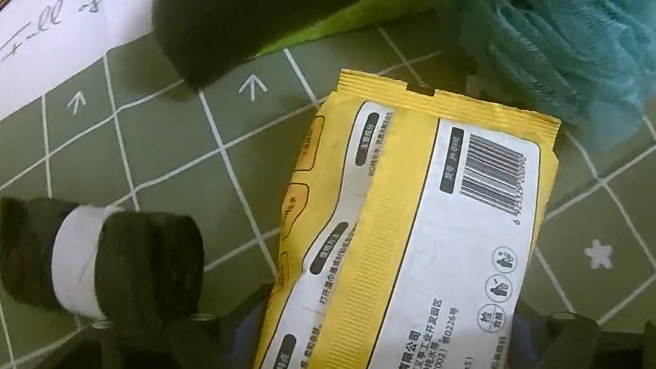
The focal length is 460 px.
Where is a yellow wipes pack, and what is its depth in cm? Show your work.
Position in the image: (413, 204)
Edges: (280, 240), (518, 295)
Size in the image = √((518 - 280)² + (295 - 240)²) = 244 px
Actual size ≈ 6.6 cm
Depth = focal length × actual size / size in the image = 460 × 6.6 / 244 = 12.4 cm
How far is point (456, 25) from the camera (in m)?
0.173
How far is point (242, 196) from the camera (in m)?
0.181
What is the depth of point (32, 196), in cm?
17.9
